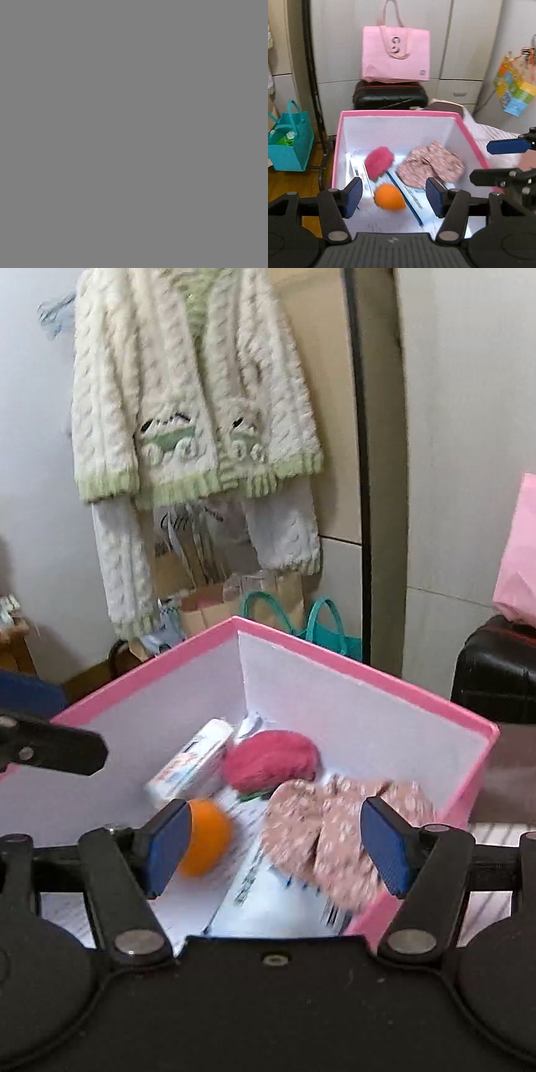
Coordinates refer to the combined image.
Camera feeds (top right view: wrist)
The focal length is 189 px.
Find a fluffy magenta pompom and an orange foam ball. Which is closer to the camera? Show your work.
Fluffy magenta pompom: at (379, 161), depth ≈ 30.9 cm
Orange foam ball: at (389, 197), depth ≈ 26.9 cm
Comparison: 26.9 < 30.9
Closer: orange foam ball
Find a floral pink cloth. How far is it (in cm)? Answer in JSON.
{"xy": [430, 164], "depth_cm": 29.4}
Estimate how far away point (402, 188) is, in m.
0.305
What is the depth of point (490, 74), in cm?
106.5
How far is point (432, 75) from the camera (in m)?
1.044
